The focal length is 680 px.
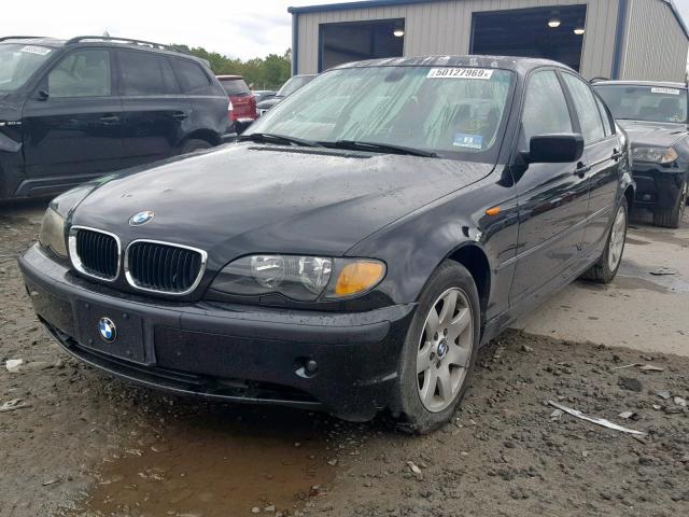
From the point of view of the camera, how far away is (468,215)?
9.24 feet

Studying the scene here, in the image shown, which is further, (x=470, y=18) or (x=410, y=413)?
(x=470, y=18)

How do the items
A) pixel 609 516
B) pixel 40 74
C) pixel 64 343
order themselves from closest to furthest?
pixel 609 516 → pixel 64 343 → pixel 40 74

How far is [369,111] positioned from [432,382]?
1581 mm

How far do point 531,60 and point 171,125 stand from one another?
4.78 m

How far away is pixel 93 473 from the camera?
242cm

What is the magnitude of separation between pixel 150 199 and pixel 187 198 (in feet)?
0.53

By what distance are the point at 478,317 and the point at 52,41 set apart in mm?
5882

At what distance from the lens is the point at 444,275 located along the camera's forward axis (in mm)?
2590

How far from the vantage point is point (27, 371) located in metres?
3.26

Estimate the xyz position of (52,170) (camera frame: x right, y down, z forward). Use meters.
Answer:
(-2.82, -0.85, 6.55)

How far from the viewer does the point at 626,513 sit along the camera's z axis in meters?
2.29

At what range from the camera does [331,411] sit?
2.39m

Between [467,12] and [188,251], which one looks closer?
[188,251]

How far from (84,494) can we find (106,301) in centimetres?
67

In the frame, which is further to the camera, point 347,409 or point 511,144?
point 511,144

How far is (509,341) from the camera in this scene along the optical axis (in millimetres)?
3924

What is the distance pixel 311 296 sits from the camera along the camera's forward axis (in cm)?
230

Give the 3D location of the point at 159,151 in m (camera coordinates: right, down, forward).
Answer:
(-2.04, -1.18, 7.52)

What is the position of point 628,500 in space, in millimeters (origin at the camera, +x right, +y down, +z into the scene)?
(985, 839, 2359)

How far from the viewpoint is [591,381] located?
11.1ft

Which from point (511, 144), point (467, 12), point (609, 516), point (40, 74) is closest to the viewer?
point (609, 516)

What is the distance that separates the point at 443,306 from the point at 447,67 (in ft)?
5.35
